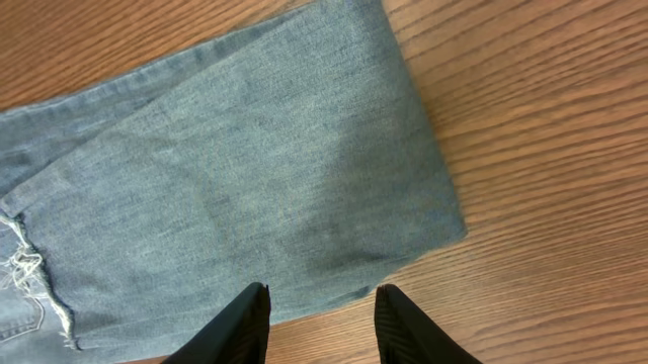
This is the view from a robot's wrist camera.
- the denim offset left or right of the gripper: left by 66 millimeters
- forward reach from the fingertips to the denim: 162 millimeters
